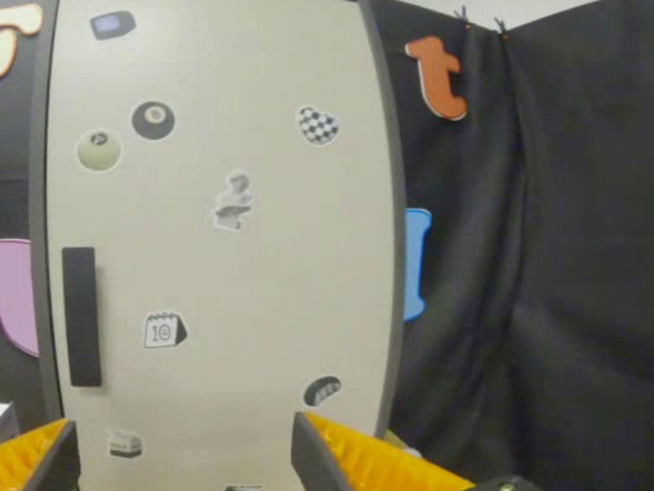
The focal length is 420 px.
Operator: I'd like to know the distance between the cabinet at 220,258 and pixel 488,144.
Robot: Straight line: 103.6 cm.
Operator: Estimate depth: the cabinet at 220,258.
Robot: About 38.3 cm from the camera.
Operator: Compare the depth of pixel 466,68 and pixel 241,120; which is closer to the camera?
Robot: That would be pixel 241,120.
